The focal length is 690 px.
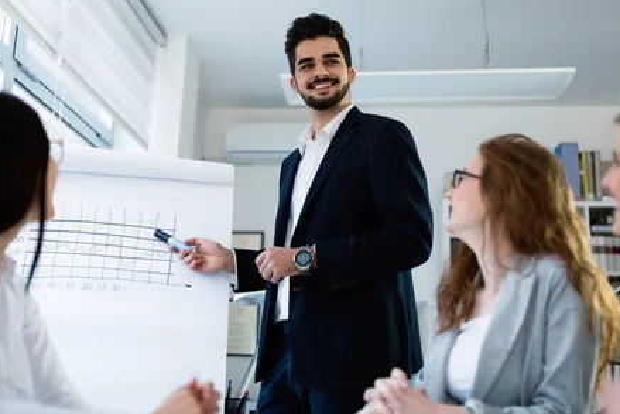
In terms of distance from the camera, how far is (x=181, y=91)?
153 inches

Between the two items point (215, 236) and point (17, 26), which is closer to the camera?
point (215, 236)

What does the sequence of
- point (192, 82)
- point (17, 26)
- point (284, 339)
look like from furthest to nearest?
point (192, 82) → point (17, 26) → point (284, 339)

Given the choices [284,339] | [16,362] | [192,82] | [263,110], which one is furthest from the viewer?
[263,110]

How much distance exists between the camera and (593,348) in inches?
45.3

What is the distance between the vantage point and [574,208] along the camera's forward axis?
1.31m

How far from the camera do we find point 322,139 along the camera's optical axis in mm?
1857

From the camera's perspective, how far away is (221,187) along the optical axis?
1920 millimetres

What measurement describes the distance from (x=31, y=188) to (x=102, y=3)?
2.36 meters

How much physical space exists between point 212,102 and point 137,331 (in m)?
3.44

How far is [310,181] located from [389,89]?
65.0 inches

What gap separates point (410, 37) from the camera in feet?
12.8

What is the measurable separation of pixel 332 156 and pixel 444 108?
3222 mm

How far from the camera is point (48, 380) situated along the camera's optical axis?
42.2 inches

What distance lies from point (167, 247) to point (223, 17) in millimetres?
2264

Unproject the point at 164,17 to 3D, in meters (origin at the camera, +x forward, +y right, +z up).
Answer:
(3.75, -0.79, 1.03)

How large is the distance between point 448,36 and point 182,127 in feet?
5.23

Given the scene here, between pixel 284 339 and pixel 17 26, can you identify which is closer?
pixel 284 339

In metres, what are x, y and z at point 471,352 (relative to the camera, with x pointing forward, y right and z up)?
(1.24, 0.29, -0.26)

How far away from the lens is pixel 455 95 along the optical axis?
3.36 metres

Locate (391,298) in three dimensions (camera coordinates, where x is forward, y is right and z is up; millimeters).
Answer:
(1608, 190, -213)

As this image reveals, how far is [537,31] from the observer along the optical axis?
3810mm
